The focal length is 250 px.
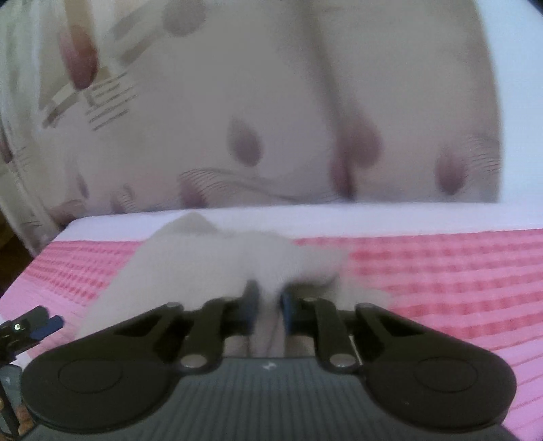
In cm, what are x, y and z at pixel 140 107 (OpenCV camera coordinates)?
(-22.5, -20.7, 36.7)

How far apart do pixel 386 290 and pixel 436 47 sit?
0.942ft

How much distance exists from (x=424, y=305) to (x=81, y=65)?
0.576 metres

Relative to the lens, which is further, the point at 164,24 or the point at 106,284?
the point at 106,284

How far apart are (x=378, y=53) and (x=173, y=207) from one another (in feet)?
1.454

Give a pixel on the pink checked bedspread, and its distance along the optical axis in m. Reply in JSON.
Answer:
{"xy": [441, 271], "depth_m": 0.221}

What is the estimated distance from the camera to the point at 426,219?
29.3 centimetres

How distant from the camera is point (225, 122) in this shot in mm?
359

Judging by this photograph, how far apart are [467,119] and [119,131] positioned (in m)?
0.556

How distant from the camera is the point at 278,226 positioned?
359 millimetres

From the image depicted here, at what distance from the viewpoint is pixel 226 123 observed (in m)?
0.360

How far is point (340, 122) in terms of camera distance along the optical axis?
31.1cm

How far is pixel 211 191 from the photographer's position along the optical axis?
1.464ft

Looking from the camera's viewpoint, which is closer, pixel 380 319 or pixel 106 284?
pixel 380 319

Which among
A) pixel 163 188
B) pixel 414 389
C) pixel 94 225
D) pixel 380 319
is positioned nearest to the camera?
pixel 414 389

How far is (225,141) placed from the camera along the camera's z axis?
38.0 centimetres

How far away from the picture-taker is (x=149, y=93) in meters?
0.351

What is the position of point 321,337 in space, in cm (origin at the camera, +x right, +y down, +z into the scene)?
(1.5, 3.1, 6.7)

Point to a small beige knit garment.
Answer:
[204, 265]
